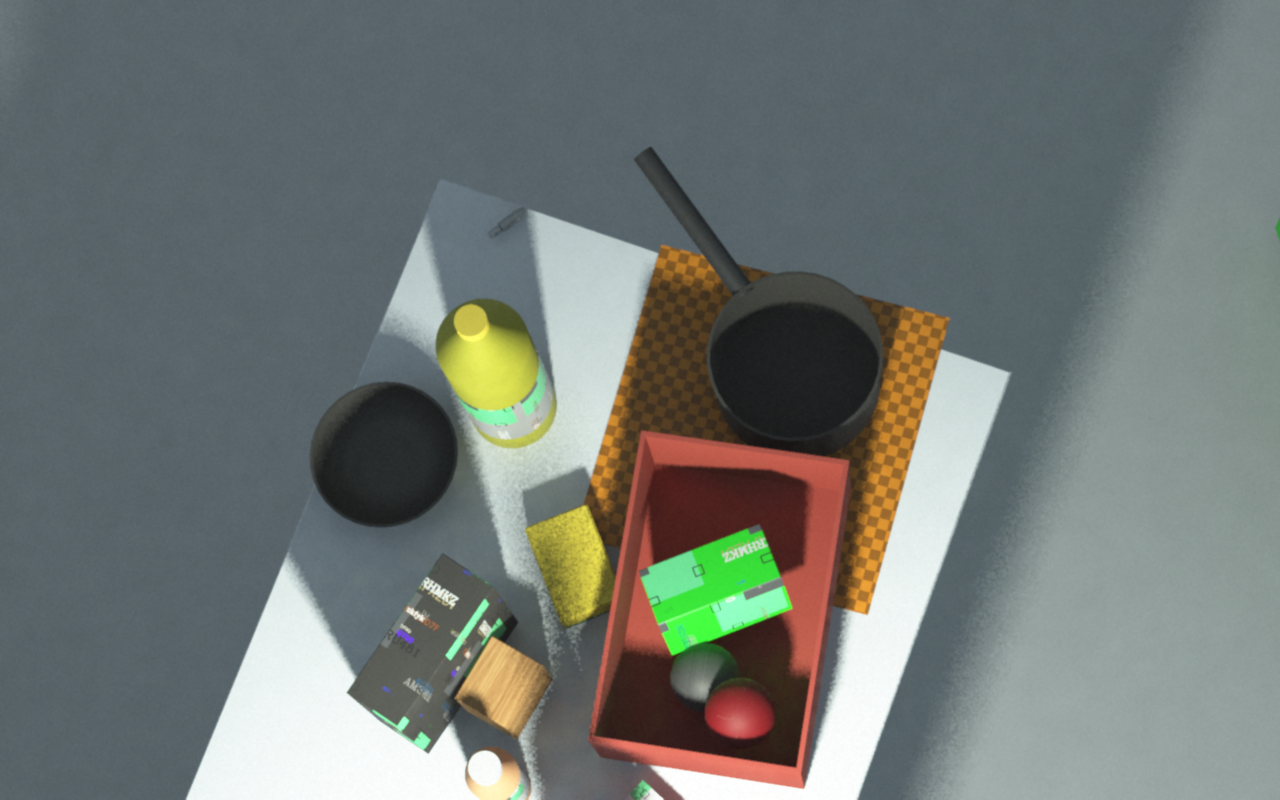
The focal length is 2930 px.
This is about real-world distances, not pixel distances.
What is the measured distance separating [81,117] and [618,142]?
0.735 metres

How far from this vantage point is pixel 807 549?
2.870 m

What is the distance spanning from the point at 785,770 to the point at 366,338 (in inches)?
52.65

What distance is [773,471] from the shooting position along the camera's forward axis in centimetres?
284.7

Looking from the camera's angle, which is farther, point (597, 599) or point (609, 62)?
point (609, 62)

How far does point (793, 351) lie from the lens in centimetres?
292.0

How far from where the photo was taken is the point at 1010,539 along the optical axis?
3.730 m

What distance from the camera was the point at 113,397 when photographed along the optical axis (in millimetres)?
3877

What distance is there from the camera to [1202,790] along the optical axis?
3631 millimetres

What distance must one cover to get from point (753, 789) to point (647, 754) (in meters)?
0.130

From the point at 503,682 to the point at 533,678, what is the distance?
29 millimetres

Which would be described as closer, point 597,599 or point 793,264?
point 597,599

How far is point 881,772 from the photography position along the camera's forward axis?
367.0 cm

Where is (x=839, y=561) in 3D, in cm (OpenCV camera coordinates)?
(19.5, 15.8, 286.3)

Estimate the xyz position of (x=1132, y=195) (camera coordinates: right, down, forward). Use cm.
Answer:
(64.4, -26.8, 383.0)

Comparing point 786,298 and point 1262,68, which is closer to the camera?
point 786,298

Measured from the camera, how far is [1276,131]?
151.00 inches
